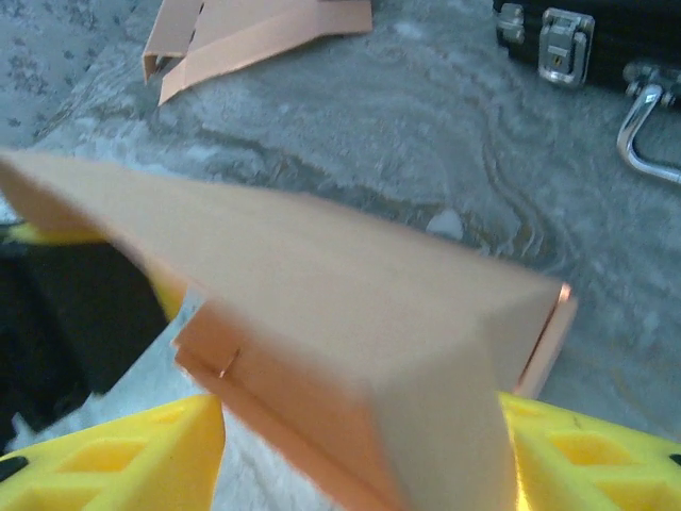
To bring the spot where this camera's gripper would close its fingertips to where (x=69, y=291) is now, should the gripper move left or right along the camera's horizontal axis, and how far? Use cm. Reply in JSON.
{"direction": "left", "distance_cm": 8.8}

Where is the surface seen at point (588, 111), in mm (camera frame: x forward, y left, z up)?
(231, -139, 81)

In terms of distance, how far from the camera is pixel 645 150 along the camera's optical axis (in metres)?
0.21

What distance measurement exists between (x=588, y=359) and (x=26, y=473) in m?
0.20

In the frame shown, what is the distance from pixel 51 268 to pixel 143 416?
0.07 metres

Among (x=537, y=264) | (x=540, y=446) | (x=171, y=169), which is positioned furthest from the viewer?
(x=171, y=169)

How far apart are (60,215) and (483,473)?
143mm

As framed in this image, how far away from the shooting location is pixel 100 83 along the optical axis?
0.50 m

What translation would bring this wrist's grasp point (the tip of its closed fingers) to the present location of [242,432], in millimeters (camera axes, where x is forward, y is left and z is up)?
(134, 56, -62)

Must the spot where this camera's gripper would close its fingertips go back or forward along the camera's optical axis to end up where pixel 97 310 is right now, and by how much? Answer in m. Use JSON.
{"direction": "forward", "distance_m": 0.046}

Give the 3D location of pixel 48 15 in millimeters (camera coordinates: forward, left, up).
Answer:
(521, 371, 304)

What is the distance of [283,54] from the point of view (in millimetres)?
372

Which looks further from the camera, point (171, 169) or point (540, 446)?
point (171, 169)

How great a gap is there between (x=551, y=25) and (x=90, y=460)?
0.26 m

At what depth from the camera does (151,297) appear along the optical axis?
15.4 centimetres

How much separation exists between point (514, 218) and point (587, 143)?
0.06 metres

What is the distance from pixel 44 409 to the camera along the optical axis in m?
0.14

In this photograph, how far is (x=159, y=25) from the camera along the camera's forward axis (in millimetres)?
426

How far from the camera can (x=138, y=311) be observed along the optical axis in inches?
5.97

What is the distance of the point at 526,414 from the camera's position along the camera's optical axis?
0.256 feet

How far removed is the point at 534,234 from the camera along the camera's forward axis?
0.699 feet

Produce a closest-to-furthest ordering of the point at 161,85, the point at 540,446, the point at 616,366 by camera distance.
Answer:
the point at 540,446
the point at 616,366
the point at 161,85

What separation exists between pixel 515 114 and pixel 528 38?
0.04 m

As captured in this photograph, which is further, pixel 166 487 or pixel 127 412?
pixel 127 412

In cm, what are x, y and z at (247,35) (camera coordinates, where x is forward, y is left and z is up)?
(37.2, 8.5, 19.9)

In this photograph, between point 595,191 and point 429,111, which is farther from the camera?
point 429,111

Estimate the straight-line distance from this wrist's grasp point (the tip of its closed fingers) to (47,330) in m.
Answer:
0.11
